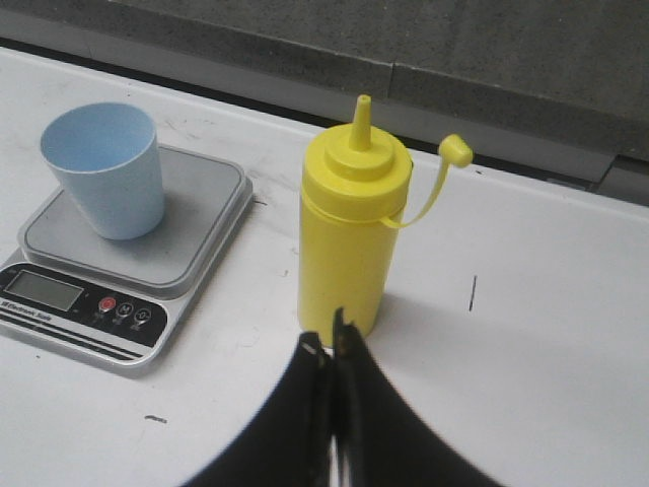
* **camera-nearest of the spot at column 533, row 259 and the spot at column 306, row 184:** the spot at column 306, row 184
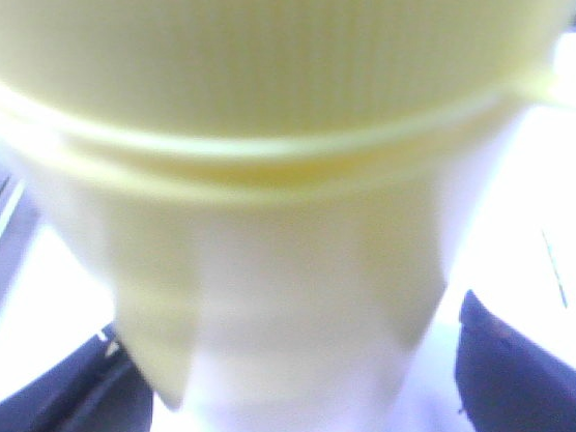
* **camera-nearest of the spot at column 329, row 257 and the spot at column 18, row 431:** the spot at column 18, row 431
